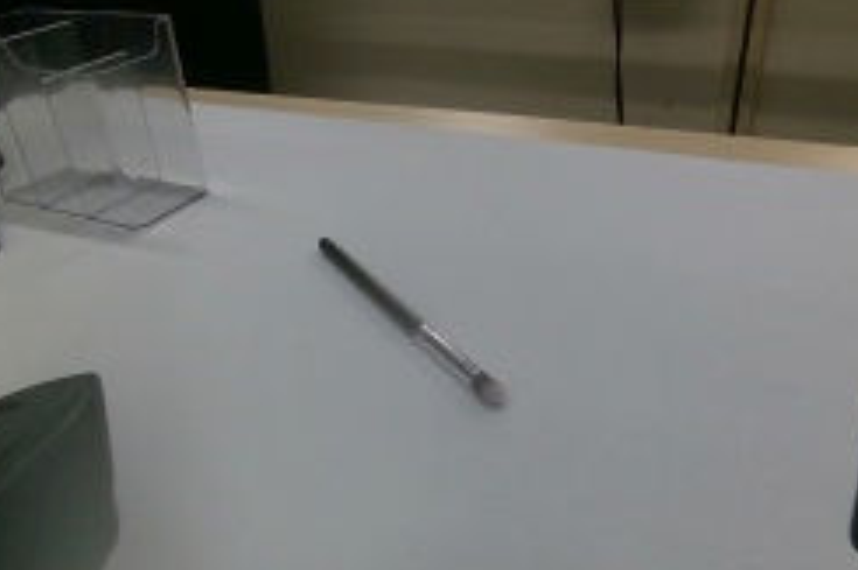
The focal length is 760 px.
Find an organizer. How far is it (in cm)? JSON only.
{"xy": [82, 117], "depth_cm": 38.6}
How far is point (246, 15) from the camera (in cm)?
139.9
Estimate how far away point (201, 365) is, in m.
0.30
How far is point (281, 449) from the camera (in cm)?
25.6
